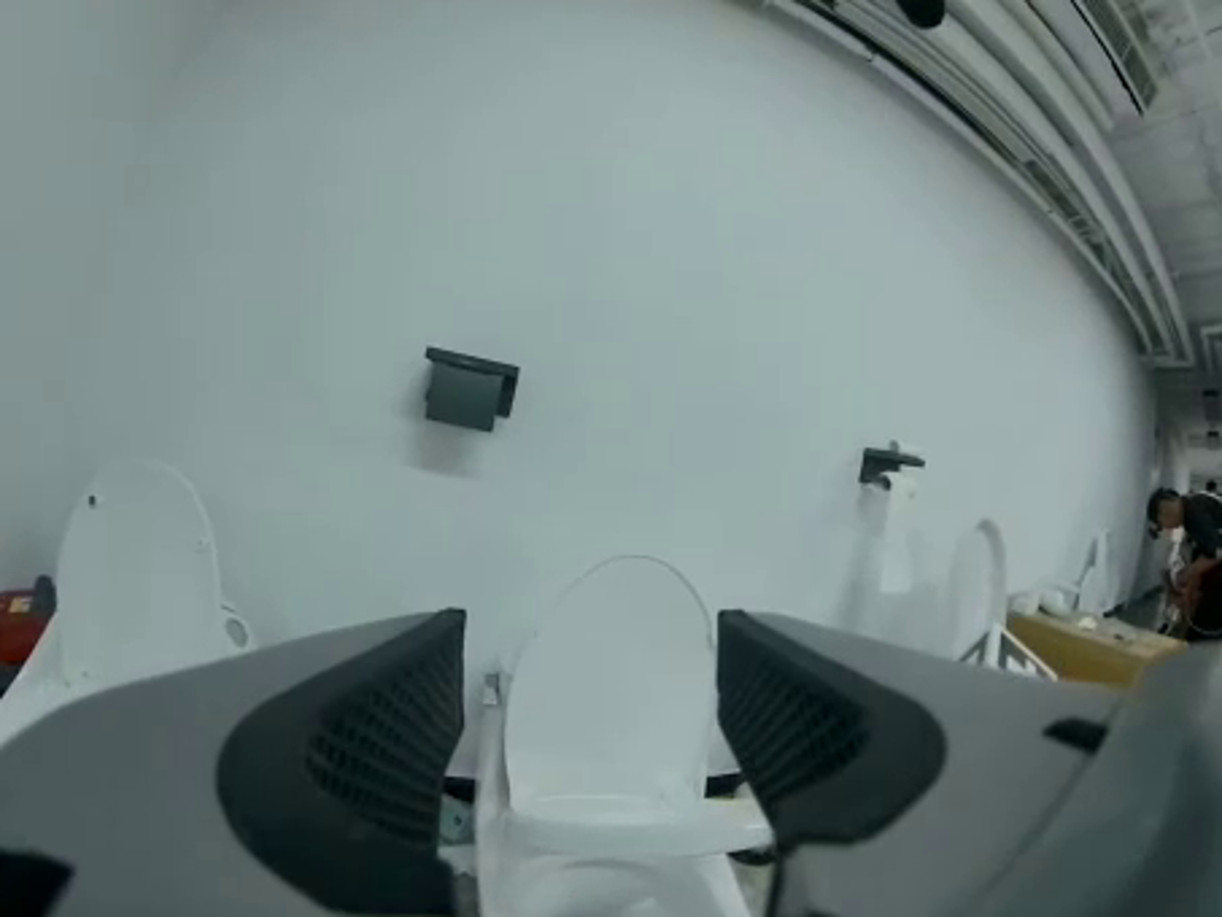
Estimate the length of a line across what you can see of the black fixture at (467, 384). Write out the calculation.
Real size: about 12.4 cm
Edges: (459, 423), (474, 357)
Size in pixels = sqrt((474 - 459)^2 + (423 - 357)^2) = 68 px
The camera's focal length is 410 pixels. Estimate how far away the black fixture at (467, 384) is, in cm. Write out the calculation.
Depth = focal length * real size / size in pixels = 410 * 12.4 / 68 = 74.8 cm
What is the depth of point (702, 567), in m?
0.921
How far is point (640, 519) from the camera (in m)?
0.891
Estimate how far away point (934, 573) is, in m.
1.093
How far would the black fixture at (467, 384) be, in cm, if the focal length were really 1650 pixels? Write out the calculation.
Depth = focal length * real size / size in pixels = 1650 * 12.4 / 68 = 300.9 cm
